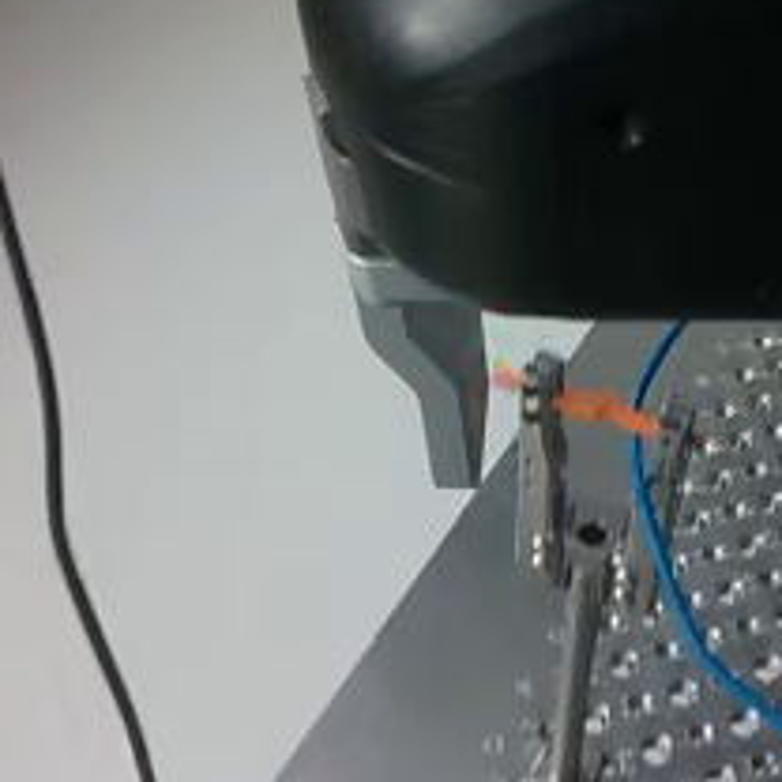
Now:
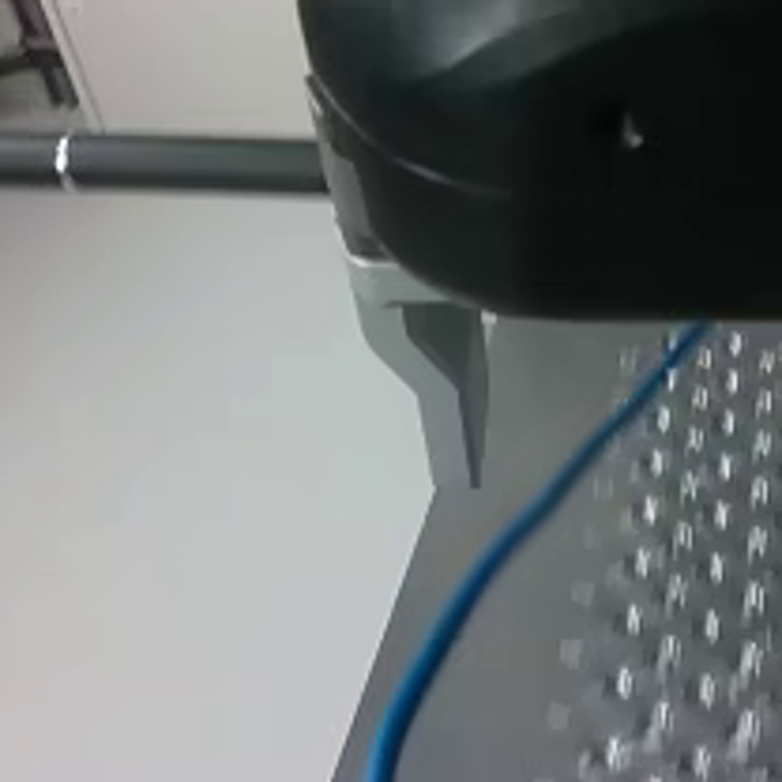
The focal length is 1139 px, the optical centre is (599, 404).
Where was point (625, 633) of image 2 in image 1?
[745, 375]
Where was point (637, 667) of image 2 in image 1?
[745, 396]
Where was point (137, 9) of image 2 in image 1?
out of view
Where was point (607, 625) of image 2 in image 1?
[734, 367]
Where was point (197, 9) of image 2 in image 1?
out of view
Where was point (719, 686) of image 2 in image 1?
out of view
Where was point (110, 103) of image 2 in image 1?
out of view
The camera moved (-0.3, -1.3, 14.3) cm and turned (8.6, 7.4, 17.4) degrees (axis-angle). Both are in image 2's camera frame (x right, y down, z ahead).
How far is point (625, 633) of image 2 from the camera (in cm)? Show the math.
In image 1: (745, 375)
Lens distortion: small
With the camera's turn undone = (745, 375) rotated by (-8.6, -7.4, -17.4) degrees = (610, 524)
Disparity in y = 524 - 633 = -109 px
Pixels from centre = 524 - 404 = 120 px
Depth = (focal length * move down - pixels from centre * move ahead) / disparity = (1139 * (-1.3) - 120 * 14.3) / (-109) = (-1480.7 - 1716) / (-109) = -3196.7 / (-109) = 29.3 cm
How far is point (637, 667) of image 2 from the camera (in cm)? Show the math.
In image 1: (745, 396)
Lens distortion: small
With the camera's turn undone = (745, 396) rotated by (-8.6, -7.4, -17.4) degrees = (616, 544)
Disparity in y = 544 - 667 = -123 px
Pixels from centre = 544 - 404 = 140 px
Depth = (focal length * move down - pixels from centre * move ahead) / disparity = (1139 * (-1.3) - 140 * 14.3) / (-123) = (-1480.7 - 2002) / (-123) = -3482.7 / (-123) = 28.3 cm
